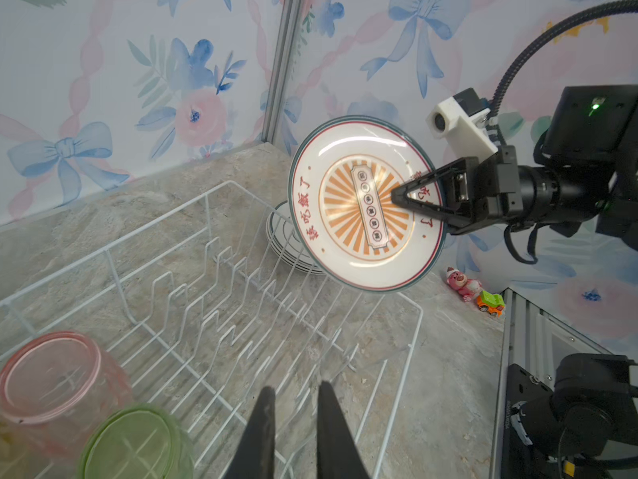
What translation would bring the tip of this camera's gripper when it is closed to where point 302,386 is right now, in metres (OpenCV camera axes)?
(-0.012, 0.129, 0.259)

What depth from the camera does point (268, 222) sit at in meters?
0.499

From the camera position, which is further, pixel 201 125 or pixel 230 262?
pixel 201 125

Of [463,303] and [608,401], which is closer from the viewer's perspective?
[608,401]

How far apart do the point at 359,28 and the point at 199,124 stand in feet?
1.314

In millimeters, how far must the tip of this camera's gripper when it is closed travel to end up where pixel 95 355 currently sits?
204

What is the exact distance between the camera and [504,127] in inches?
21.44

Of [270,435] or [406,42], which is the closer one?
[270,435]

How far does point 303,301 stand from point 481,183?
0.941 feet

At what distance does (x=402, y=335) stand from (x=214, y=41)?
0.633m

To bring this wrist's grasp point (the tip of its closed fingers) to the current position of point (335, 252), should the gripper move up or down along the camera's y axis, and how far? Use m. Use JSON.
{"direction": "up", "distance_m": 0.040}

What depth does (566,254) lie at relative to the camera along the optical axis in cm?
58.2

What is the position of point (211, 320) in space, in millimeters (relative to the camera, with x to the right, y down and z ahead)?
(-155, 109, 367)

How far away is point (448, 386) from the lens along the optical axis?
43.3cm

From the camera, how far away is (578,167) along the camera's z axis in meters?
0.300

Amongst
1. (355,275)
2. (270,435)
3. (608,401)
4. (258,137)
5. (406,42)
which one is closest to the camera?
(270,435)

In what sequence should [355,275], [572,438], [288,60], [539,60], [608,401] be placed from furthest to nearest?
[288,60] > [539,60] > [572,438] > [608,401] > [355,275]

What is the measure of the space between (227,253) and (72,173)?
29.1 cm

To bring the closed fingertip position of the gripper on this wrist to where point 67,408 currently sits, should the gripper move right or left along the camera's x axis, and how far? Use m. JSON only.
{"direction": "left", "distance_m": 0.171}

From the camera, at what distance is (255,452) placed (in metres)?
0.064

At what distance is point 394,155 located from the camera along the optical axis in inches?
12.18

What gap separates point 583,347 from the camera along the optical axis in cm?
60.0

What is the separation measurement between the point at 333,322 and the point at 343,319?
1.8 centimetres

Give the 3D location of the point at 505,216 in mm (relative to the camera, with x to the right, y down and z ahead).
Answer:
(173, -20, 273)

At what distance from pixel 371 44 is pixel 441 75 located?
16.2 centimetres

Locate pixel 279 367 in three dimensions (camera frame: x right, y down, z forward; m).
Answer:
(-0.055, 0.164, 0.358)

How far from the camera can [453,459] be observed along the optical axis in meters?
0.362
